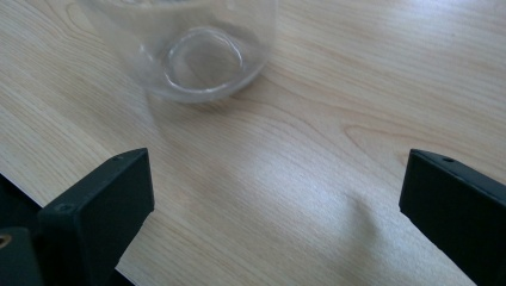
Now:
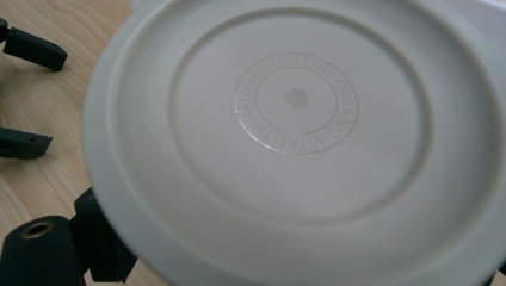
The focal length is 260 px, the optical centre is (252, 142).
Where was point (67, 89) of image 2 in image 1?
out of view
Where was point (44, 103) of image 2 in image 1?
out of view
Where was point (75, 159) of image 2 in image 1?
out of view
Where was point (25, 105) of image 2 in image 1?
out of view
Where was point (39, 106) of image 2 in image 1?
out of view
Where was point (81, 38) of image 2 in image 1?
out of view
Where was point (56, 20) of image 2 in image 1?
out of view
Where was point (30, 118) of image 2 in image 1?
out of view
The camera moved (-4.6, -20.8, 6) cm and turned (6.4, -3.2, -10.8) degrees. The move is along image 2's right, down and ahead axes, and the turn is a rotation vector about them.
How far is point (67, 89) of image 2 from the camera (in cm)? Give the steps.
Match in image 1: out of view, so can't triangulate
Estimated depth ≈ 23.1 cm
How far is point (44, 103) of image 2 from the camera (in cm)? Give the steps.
Match in image 1: out of view, so can't triangulate
Estimated depth ≈ 22.3 cm
